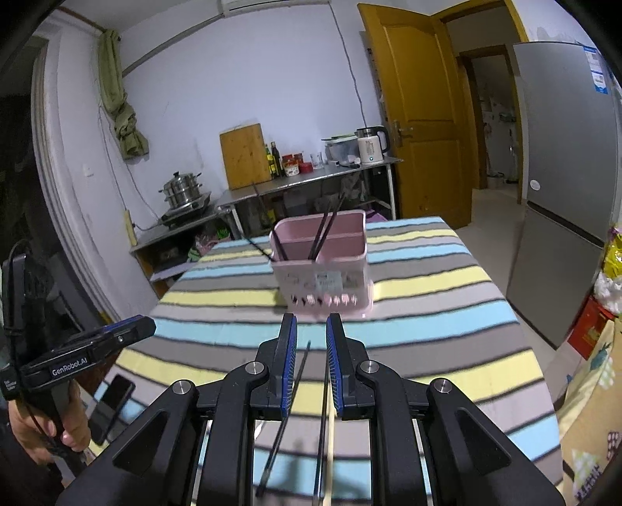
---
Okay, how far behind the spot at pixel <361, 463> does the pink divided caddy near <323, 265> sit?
0.5 feet
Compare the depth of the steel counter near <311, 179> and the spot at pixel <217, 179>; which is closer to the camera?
the steel counter near <311, 179>
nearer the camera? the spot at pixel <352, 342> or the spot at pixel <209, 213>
the spot at pixel <352, 342>
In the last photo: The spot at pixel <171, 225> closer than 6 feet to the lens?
yes
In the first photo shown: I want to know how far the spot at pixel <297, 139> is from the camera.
5.3 feet
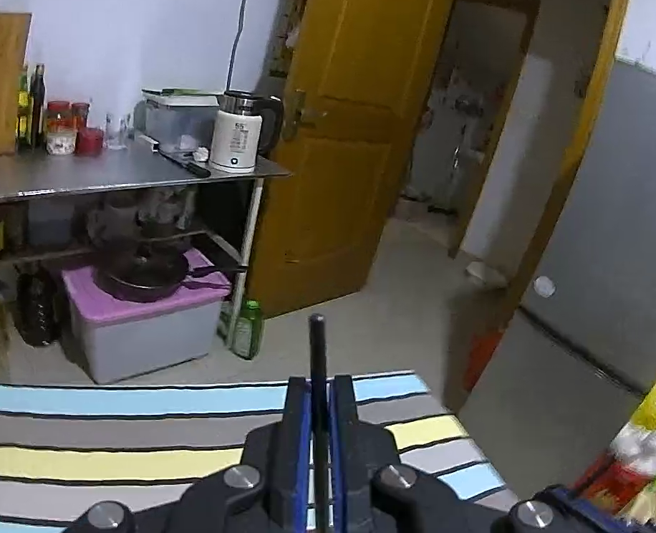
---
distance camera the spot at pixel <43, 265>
4.3 feet
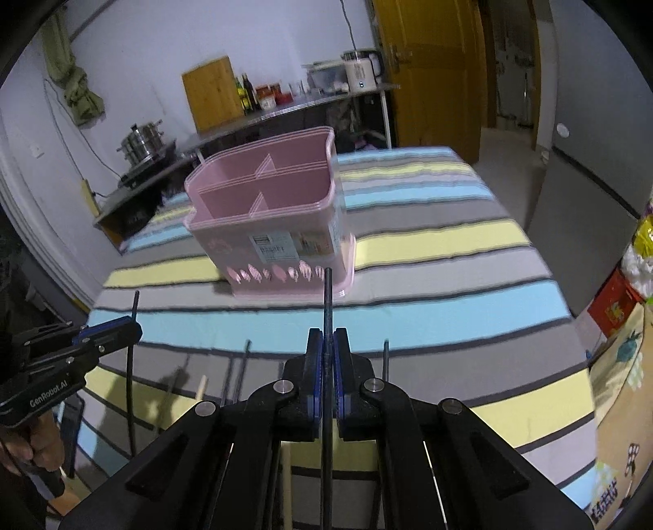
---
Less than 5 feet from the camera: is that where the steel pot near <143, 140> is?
yes
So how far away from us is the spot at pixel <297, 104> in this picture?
3.5 feet
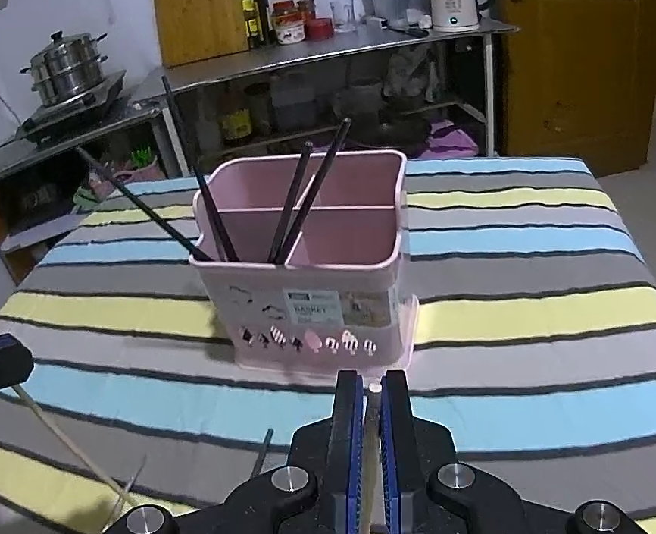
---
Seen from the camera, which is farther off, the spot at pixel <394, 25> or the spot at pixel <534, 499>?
the spot at pixel <394, 25>
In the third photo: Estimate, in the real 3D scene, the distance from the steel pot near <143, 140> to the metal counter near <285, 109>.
2.6 feet
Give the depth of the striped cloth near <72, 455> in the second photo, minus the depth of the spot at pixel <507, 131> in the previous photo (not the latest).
-5.9 feet
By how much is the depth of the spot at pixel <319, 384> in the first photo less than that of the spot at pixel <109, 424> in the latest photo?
0.2 feet
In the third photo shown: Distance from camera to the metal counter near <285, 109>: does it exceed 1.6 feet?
yes
